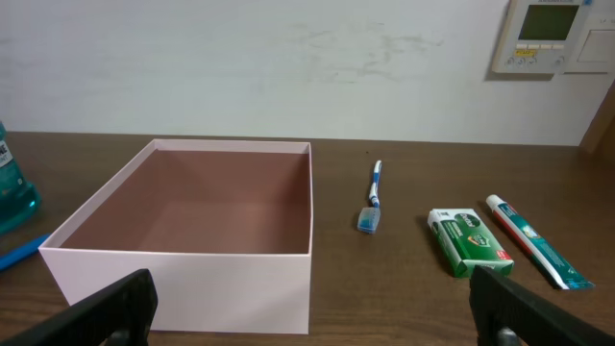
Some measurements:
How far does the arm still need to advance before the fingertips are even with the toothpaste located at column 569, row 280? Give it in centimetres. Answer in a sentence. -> Ignoring sideways offset, the toothpaste located at column 569, row 280 is ahead of the fingertips along the gripper's axis by 16.5 cm.
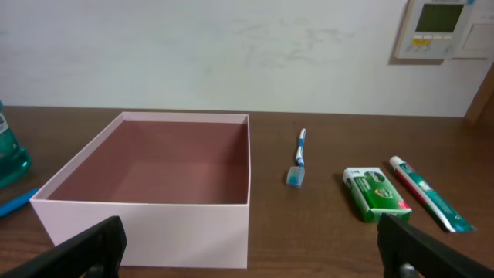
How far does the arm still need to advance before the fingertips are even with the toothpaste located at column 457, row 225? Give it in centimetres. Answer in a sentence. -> Ignoring sideways offset, the toothpaste located at column 457, row 225 is ahead of the fingertips along the gripper's axis by 16.5 cm.
